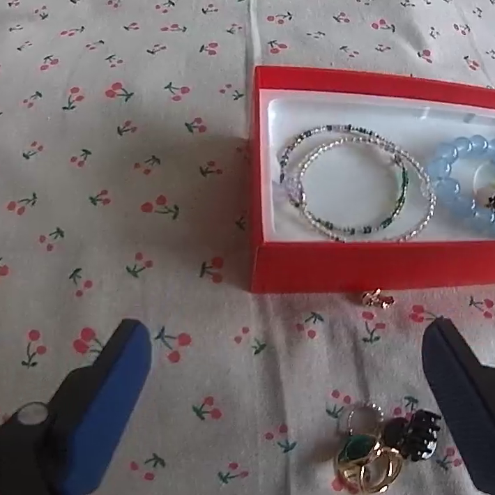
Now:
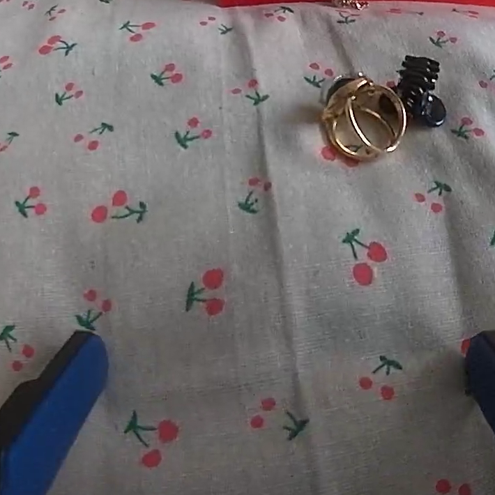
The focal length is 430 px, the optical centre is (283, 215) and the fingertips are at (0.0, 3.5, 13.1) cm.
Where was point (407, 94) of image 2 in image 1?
[409, 448]
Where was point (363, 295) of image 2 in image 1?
out of view
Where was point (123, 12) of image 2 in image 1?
[154, 298]
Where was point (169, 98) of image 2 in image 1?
[212, 437]
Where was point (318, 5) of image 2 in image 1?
[346, 303]
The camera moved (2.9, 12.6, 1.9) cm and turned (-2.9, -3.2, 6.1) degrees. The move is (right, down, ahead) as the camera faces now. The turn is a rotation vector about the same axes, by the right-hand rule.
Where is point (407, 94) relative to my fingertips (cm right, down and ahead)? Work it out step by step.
Same point in image 1: (409, 448)
Lens distortion: too large to triangulate
Depth ≈ 13.9 cm
Right of the camera ≈ 4.3 cm
Down from the camera ≈ -4.2 cm
Offset = (right, down, depth) − fingertips = (4.3, -4.2, 13.9) − (0.0, 3.5, 13.1) = (4.3, -7.7, 0.8) cm
Is that point where the fingertips would close? no
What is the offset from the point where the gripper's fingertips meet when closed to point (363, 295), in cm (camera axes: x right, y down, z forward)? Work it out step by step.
Same point in image 1: out of view, so can't triangulate
Depth ≈ 11.4 cm
Right of the camera = (x − centre x) × depth / focal length = (363 − 283) × 11.4 / 430 = 2.1 cm
Down from the camera = (y − centre y) × depth / focal length = (295 − 215) × 11.4 / 430 = 2.1 cm
Offset = (right, down, depth) − fingertips = (2.1, 2.1, 11.4) − (0.0, 3.5, 13.1) = (2.1, -1.4, -1.7) cm
Is that point where the fingertips would close? maybe
